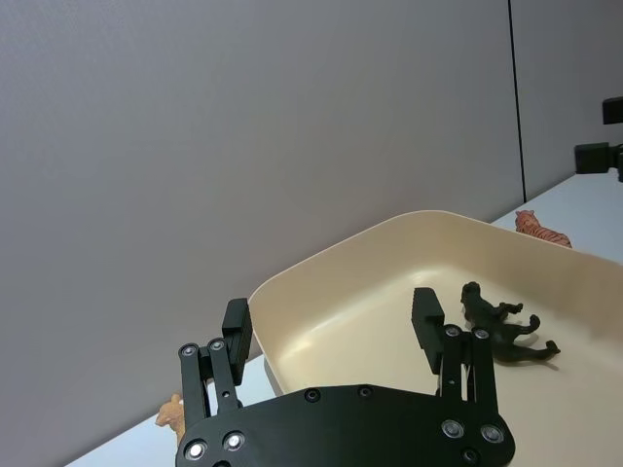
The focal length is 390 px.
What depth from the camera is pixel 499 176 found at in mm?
530

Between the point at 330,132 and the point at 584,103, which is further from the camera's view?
the point at 584,103

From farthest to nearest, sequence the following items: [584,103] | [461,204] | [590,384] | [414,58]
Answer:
[584,103] > [461,204] > [414,58] > [590,384]

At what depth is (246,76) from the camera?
0.34m

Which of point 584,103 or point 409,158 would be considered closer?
point 409,158

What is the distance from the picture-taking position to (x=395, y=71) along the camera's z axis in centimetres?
41.6

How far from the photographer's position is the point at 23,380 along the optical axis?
1.025ft

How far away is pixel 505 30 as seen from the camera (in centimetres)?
46.4

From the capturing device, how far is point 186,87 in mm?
324

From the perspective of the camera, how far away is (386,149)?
1.430 ft

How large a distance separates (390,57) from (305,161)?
0.482 feet

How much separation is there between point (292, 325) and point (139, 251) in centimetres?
16.5

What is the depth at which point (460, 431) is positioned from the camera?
0.11 meters

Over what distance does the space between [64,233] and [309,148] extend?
0.753 feet

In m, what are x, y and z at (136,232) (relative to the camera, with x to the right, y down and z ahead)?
(-0.153, 0.004, 0.332)

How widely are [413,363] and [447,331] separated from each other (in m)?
0.20

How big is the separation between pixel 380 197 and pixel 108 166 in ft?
0.92

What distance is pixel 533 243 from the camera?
33.0 centimetres

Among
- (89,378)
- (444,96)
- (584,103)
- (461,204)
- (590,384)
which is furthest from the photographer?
(584,103)

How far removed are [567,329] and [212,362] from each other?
1.002ft

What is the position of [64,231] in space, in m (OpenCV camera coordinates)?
(-0.200, 0.003, 0.306)

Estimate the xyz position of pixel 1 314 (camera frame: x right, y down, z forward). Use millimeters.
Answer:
(-243, 68, 296)

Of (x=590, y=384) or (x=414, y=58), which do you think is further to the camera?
(x=414, y=58)
